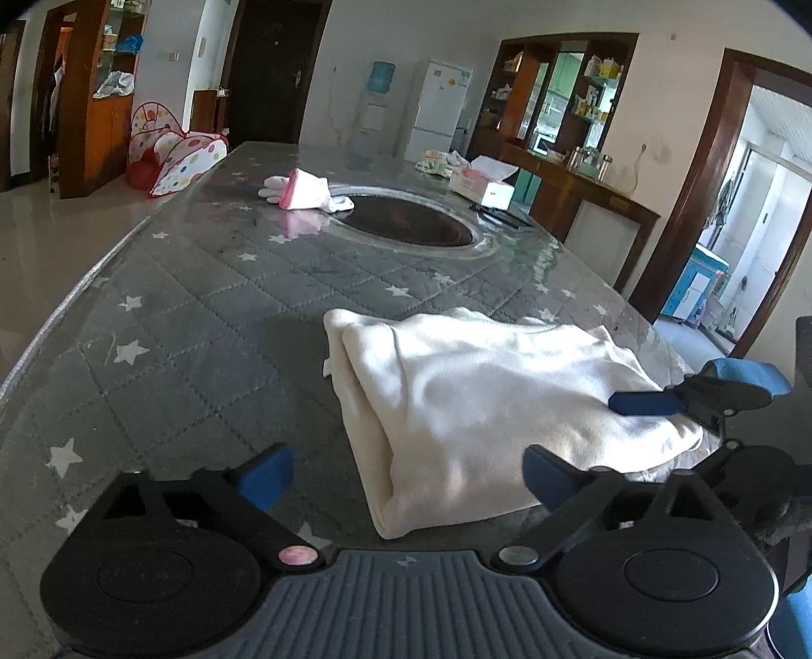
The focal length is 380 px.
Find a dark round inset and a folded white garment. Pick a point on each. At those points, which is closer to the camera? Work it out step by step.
Dark round inset: pixel (406, 228), depth ~ 51.1 cm
Folded white garment: pixel (487, 406), depth ~ 21.7 cm
Depths: 21.7 < 51.1
Answer: folded white garment
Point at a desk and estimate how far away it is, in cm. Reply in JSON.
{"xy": [202, 315], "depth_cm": 25.1}
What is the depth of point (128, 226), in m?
1.719
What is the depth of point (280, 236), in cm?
38.8
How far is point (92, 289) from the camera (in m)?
0.239
